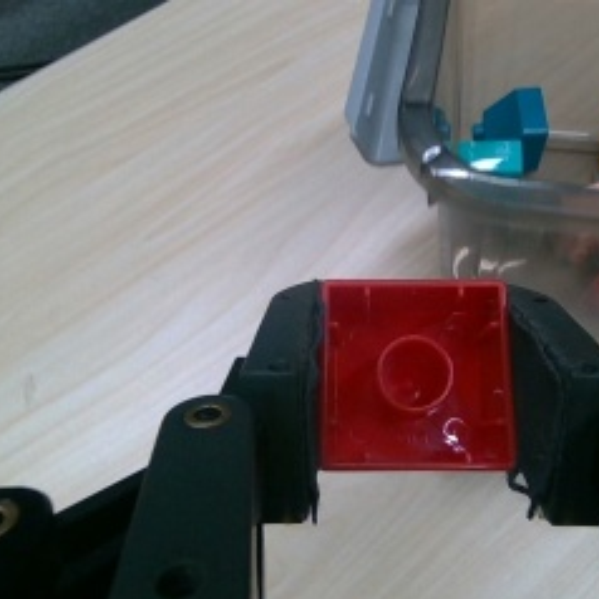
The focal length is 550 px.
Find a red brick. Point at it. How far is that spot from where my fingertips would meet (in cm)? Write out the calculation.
Where the fingertips would meet: at (408, 339), depth ≈ 11.4 cm
Red brick: at (416, 373), depth ≈ 9.6 cm
Forward = object depth - fingertip depth = 9.6 - 11.4 = -1.8 cm
Right of the fingertips ≈ 0.0 cm
Down from the fingertips ≈ 0.5 cm
Straight-line distance = √(forward² + right² + down²) = √((-1.8)² + 0.0² + 0.5²) = 1.9 cm
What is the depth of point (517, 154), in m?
0.272
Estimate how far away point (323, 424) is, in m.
0.090
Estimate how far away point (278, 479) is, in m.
0.077
